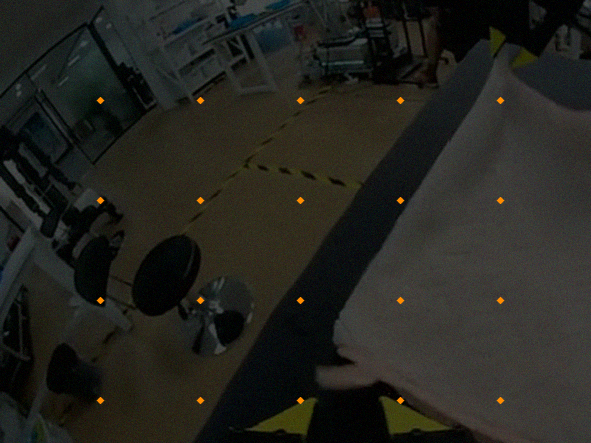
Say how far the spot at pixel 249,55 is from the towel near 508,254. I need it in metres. About 4.33 m, straight-line.
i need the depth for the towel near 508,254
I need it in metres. Estimated at 0.18 m.
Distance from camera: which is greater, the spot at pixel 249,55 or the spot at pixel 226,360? The spot at pixel 249,55 is the more distant one.
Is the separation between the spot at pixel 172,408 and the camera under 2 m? yep
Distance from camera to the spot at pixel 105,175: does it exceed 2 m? yep
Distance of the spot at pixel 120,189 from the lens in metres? It's roughly 2.70 m from the lens.
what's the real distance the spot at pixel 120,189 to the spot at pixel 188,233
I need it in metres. Somewhere around 1.50 m.
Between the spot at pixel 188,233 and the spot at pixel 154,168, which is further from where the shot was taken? The more distant is the spot at pixel 154,168.
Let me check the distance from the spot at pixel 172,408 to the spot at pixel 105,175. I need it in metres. Just about 3.16 m.
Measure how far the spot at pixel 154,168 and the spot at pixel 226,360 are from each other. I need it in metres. Just about 2.10 m.
